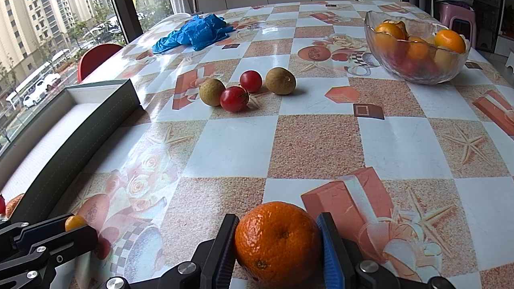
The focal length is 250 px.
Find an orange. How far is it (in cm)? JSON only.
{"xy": [279, 245], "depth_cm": 9.3}
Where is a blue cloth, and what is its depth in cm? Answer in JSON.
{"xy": [199, 33], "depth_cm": 35.8}
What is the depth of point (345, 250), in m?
0.09
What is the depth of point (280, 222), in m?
0.10
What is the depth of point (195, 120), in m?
0.21
